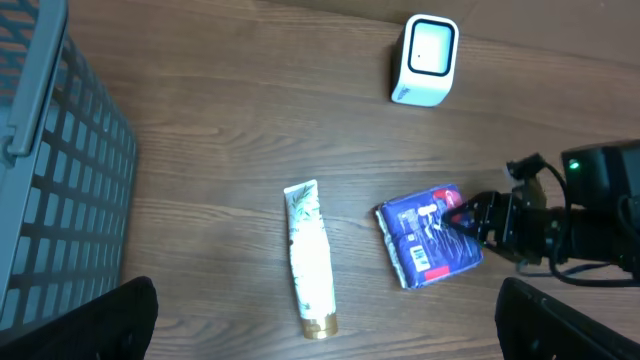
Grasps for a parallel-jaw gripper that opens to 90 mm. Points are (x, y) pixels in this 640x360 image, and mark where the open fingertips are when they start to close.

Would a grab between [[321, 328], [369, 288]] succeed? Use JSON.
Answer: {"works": false, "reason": "finger_hits_object"}

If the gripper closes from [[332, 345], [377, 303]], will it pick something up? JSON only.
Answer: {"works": false, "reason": "misses"}

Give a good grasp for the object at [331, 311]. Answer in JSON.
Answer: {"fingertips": [[282, 259], [335, 253]]}

